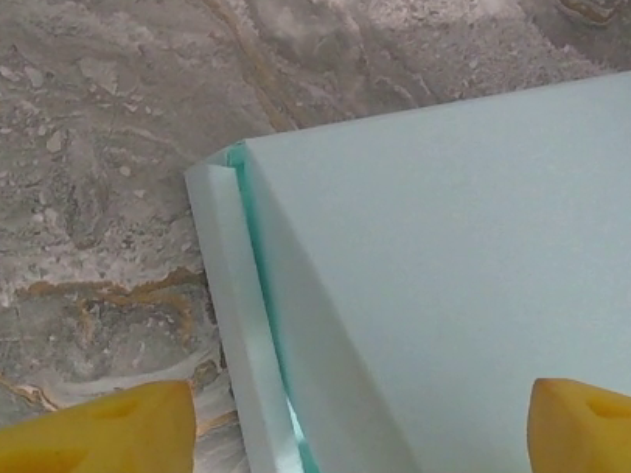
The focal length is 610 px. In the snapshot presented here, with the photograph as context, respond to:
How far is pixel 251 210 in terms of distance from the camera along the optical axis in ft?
0.445

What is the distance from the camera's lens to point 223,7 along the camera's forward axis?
0.565 ft

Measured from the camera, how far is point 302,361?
135mm

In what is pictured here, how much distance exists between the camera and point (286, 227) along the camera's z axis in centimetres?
12.6

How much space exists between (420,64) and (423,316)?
10.9cm

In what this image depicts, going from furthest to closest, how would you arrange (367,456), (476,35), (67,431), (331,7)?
(476,35) > (331,7) > (367,456) > (67,431)

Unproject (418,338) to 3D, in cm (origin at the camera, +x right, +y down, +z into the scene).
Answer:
(2.0, 2.0, 11.9)

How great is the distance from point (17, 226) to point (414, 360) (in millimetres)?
103

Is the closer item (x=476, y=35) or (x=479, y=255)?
(x=479, y=255)

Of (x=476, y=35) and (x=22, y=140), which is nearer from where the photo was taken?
(x=22, y=140)

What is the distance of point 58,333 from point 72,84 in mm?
63

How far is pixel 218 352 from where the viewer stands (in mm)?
177

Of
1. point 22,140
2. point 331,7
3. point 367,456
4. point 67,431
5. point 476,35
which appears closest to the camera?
point 67,431

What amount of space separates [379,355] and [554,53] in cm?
16.4

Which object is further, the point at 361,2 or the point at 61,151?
the point at 361,2

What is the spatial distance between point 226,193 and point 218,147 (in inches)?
1.74

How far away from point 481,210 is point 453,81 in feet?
0.270

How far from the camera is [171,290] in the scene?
17.1cm

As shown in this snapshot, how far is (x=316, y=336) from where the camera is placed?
127 mm

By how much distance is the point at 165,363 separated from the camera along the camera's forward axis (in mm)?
171

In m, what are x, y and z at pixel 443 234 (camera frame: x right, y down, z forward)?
(0.028, -0.001, 0.133)

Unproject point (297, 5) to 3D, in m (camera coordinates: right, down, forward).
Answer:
(-0.005, -0.070, 0.181)

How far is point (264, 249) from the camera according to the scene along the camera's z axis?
0.444 feet
